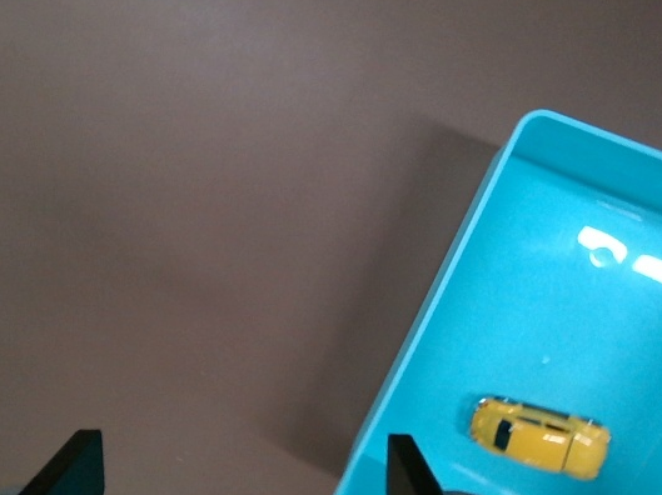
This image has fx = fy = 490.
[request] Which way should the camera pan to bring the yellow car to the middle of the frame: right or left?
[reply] Right
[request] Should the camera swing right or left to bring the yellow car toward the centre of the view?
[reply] Right
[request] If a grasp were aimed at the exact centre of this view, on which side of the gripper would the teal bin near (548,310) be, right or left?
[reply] Right
